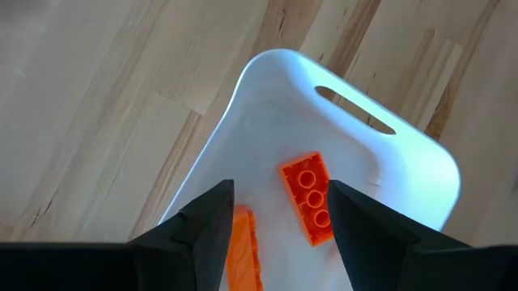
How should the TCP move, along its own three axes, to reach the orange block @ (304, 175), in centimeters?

2.2 centimeters to the right / 3.0 centimeters down / 8.0 centimeters forward

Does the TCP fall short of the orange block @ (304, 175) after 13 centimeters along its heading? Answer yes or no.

no

